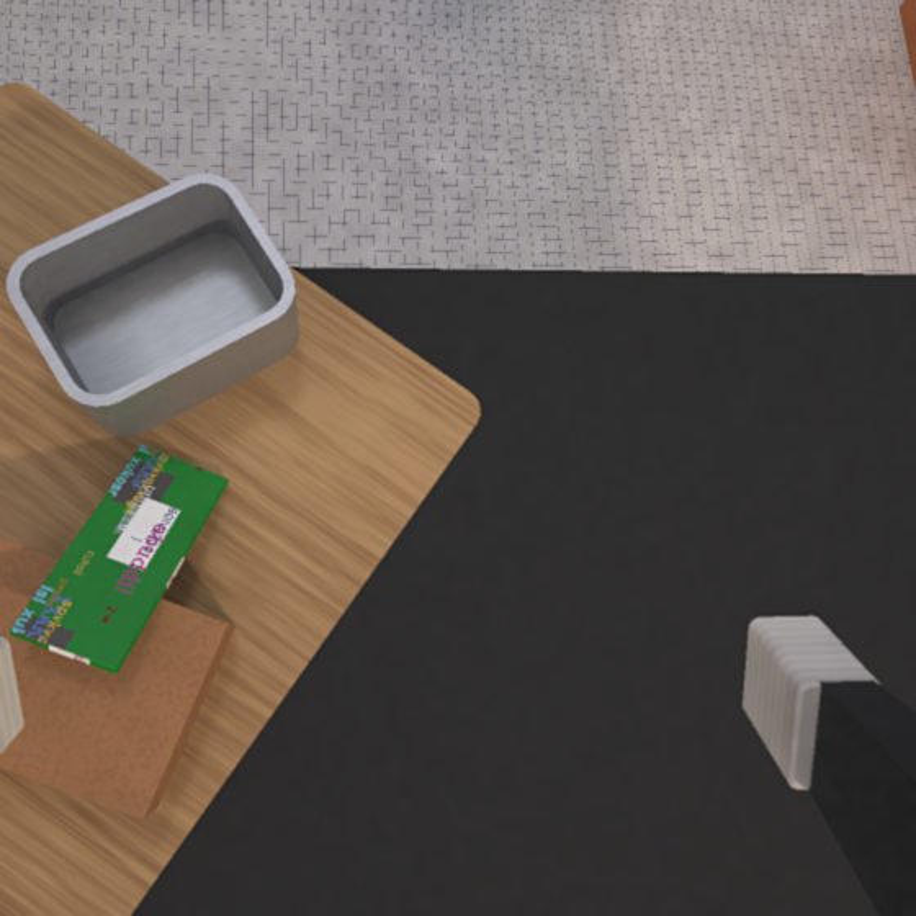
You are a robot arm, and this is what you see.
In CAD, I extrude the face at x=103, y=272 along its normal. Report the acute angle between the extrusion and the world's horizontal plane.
Approx. 0 degrees.
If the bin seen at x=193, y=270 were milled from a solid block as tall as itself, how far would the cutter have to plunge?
Approx. 50 millimeters.
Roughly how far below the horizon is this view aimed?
Approx. 74 degrees.
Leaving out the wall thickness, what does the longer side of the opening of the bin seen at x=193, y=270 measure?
Approx. 106 millimeters.
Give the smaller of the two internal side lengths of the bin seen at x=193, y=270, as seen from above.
Approx. 74 millimeters.
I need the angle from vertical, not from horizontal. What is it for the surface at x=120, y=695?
Approx. 90 degrees.
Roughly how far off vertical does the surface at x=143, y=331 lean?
Approx. 90 degrees.
